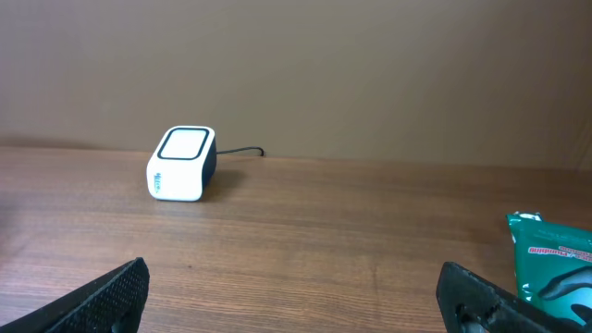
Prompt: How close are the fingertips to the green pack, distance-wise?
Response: 0.356 m

